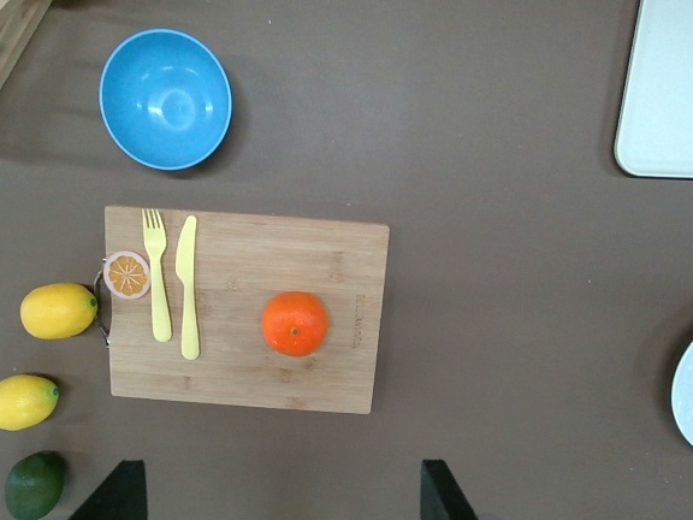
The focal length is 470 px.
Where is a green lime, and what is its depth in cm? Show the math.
Pixel: (36, 478)
Opposite edges: (35, 454), (35, 519)
Span in the image = 519 - 454 = 65 px
Actual span ≈ 8.1 cm
Distance = focal length × actual span / span in the image = 470 × 8.1 / 65 = 58.6 cm
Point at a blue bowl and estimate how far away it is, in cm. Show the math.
Pixel: (164, 87)
Opposite edges: (166, 29), (166, 169)
Span in the image = 169 - 29 = 140 px
Actual span ≈ 13.6 cm
Distance = focal length × actual span / span in the image = 470 × 13.6 / 140 = 45.7 cm
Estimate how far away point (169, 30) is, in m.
0.46
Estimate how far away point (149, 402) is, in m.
0.60
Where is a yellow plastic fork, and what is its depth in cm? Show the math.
Pixel: (154, 231)
Opposite edges: (152, 210), (164, 340)
Span in the image = √((164 - 152)² + (340 - 210)²) = 131 px
Actual span ≈ 15.7 cm
Distance = focal length × actual span / span in the image = 470 × 15.7 / 131 = 56.3 cm
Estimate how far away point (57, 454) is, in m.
0.62
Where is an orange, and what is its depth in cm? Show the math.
Pixel: (295, 321)
Opposite edges: (262, 323), (327, 323)
Span in the image = 327 - 262 = 65 px
Actual span ≈ 7.2 cm
Distance = focal length × actual span / span in the image = 470 × 7.2 / 65 = 52.1 cm
